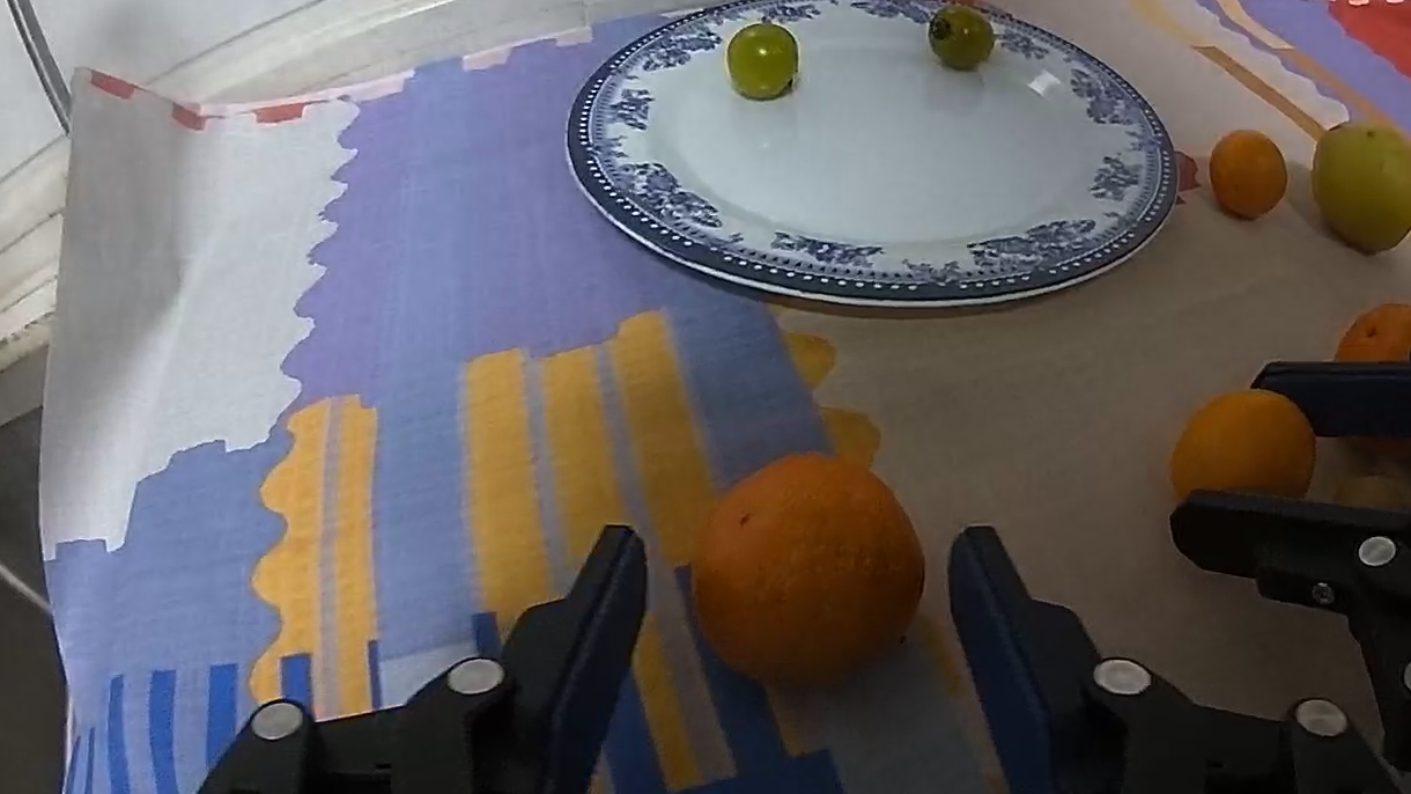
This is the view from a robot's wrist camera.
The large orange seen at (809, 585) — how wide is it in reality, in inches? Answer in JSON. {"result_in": 1.6}
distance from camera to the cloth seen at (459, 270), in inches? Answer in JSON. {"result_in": 7.9}
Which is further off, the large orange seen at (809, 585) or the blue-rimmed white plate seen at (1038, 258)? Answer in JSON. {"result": "blue-rimmed white plate"}
